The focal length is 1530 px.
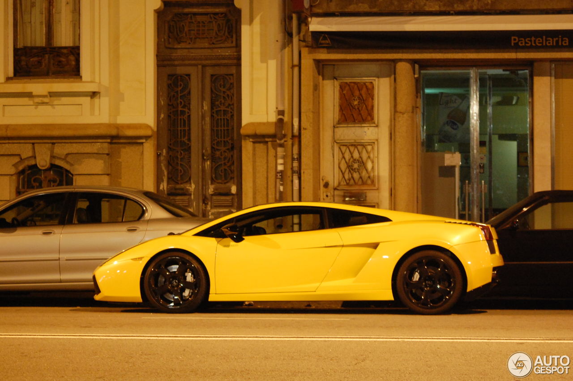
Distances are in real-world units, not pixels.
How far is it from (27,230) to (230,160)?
11.9 metres

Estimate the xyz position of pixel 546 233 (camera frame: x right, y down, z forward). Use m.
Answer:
(3.00, 0.50, 17.67)

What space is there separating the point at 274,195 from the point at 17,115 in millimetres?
5349

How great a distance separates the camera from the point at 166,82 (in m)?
30.6

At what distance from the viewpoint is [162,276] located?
16.6m

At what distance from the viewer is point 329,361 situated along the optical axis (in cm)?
1118

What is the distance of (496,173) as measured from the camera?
29841mm

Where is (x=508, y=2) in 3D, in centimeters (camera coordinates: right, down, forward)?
(413, -350, 2850)

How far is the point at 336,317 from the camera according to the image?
16236 millimetres

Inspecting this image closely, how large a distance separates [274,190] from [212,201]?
1748mm

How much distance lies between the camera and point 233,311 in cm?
1741

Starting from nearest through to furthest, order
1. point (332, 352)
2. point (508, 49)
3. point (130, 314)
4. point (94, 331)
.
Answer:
point (332, 352) < point (94, 331) < point (130, 314) < point (508, 49)

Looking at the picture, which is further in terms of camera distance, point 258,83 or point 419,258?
point 258,83

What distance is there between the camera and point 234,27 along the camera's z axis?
30.3 m

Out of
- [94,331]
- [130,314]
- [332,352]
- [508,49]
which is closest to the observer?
[332,352]

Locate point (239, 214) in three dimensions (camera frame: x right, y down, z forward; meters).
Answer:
(-0.52, 0.26, 16.92)

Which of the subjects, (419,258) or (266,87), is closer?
(419,258)

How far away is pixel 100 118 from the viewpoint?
2965 cm

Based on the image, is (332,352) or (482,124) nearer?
(332,352)

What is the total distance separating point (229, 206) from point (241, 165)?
0.86 meters

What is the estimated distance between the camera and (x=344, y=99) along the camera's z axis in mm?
29622

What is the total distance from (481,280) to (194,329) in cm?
337

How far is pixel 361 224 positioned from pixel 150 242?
231 centimetres
